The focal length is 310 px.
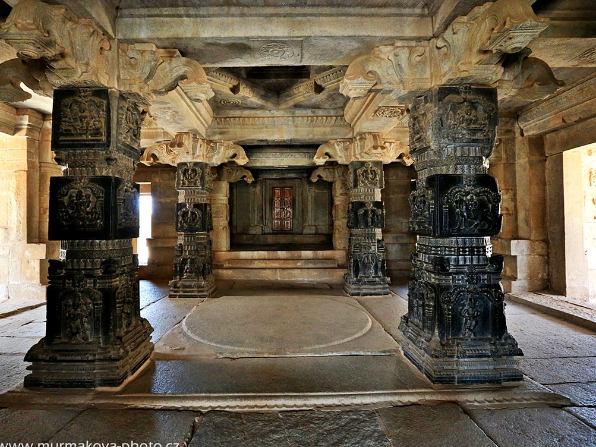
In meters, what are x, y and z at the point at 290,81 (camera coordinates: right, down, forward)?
(-0.12, -2.15, 4.69)

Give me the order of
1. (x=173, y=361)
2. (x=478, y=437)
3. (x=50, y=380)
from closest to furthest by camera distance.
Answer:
(x=478, y=437), (x=50, y=380), (x=173, y=361)

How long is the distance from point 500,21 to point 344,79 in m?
1.16

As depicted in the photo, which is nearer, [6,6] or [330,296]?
[6,6]

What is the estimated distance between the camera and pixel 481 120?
2625 mm

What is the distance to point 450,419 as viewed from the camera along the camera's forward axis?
6.78 feet

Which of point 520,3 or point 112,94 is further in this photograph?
point 112,94

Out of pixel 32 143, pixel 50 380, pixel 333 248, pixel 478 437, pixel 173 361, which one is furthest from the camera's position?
pixel 333 248

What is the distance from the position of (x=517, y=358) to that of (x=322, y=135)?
4209 mm

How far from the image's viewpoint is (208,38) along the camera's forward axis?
101 inches

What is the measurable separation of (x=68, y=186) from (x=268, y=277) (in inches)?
210

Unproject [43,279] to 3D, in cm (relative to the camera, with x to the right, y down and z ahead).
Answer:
(-441, 97, 528)

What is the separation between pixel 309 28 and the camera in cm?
255

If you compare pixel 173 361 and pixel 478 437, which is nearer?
pixel 478 437

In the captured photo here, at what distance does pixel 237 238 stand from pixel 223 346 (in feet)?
20.5

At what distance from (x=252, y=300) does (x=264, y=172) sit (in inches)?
187

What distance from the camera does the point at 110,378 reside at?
2.39 meters

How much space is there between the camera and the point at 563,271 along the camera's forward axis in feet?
17.4

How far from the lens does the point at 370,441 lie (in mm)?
1863

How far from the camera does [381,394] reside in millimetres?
2315

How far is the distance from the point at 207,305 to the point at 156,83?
335 centimetres

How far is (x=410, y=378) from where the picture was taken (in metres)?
2.58

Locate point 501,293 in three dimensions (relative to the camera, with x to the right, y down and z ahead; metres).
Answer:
(1.66, 0.58, 2.61)
